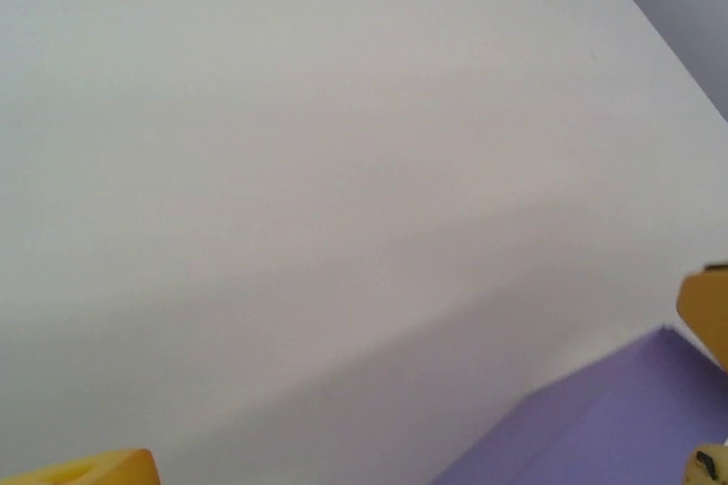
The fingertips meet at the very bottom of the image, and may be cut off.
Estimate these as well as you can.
Looking down the gripper's axis, the fingertips are behind the paper box at <562, 480> by 4.2cm.
I need to move sideways to line up with the paper box at <562, 480>, and the move is 4.1cm right.
